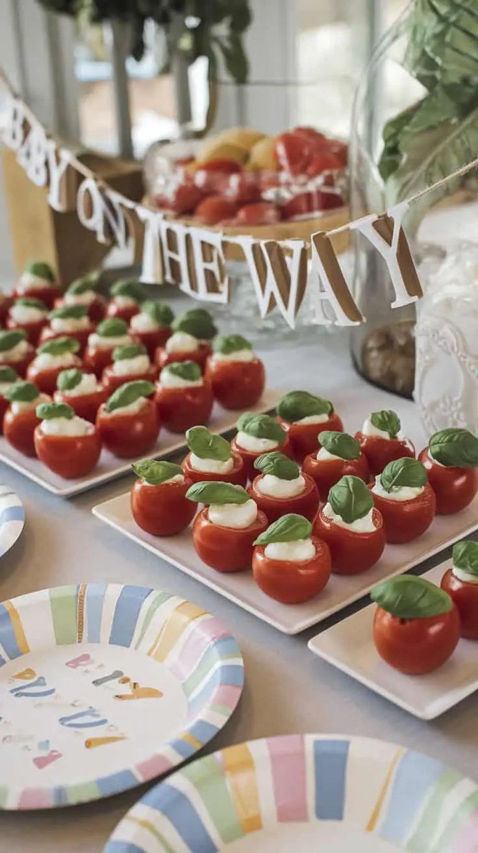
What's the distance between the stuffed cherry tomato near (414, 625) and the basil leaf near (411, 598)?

Straight line: 0.7 inches.

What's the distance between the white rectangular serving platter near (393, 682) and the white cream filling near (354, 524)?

Straight line: 4.8 inches.

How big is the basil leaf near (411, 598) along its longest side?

1.9 inches, roughly.

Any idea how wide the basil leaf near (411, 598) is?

Probably around 1.0 inches.

